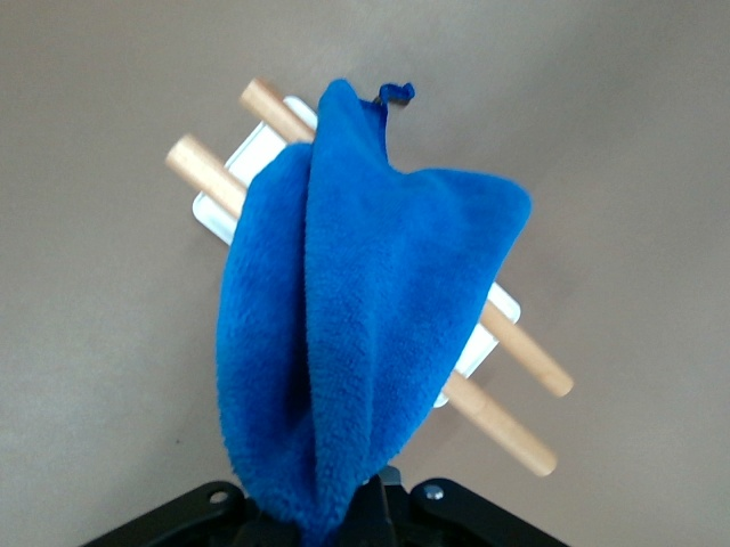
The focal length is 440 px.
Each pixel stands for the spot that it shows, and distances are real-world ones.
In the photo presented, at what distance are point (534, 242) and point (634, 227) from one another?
90mm

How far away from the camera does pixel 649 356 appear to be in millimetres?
383

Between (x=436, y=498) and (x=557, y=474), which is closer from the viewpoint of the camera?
(x=436, y=498)

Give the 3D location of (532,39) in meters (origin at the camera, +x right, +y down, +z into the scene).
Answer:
(0.121, -0.178, 0.325)

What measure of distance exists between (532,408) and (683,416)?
0.15 metres

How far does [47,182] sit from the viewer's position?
287 millimetres

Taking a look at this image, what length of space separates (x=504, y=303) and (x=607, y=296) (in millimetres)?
98

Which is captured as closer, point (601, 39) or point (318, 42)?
point (318, 42)

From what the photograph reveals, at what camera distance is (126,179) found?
0.29 metres

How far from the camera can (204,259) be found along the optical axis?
31.0 centimetres

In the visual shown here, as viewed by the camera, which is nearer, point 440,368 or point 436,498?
point 436,498

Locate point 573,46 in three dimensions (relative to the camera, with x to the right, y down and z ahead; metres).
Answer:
(0.155, -0.176, 0.331)

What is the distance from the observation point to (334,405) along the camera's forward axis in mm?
111

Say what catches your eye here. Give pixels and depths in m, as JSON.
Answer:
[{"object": "towel", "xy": [365, 319], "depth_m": 0.133}]

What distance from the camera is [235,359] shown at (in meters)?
0.12

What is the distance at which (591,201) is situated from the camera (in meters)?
0.35

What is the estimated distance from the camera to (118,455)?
318 millimetres

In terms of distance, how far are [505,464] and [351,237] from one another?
1.009 ft
